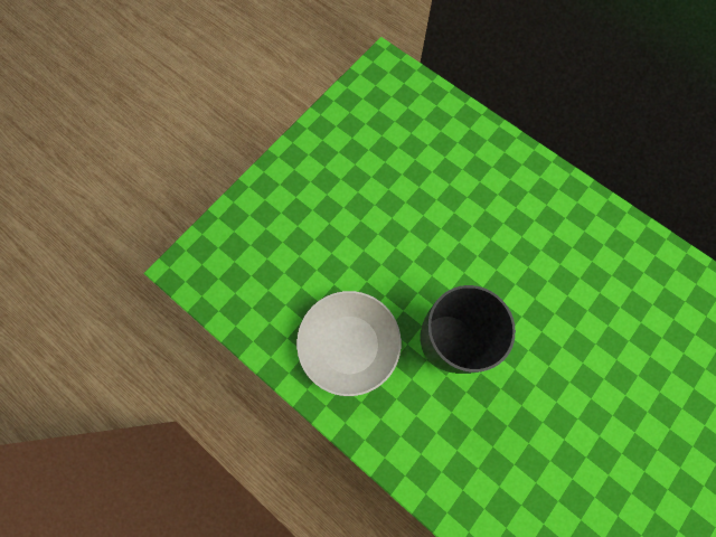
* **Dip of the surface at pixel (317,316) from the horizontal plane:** 52°
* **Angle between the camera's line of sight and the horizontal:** 74°
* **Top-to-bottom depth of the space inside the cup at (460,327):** 13 cm
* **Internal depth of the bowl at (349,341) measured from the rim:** 3 cm
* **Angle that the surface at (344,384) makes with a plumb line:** 40°
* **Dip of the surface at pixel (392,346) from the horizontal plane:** 52°
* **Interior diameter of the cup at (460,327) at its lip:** 9 cm
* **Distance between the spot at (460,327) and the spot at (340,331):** 16 cm
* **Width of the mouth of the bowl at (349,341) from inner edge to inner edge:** 13 cm
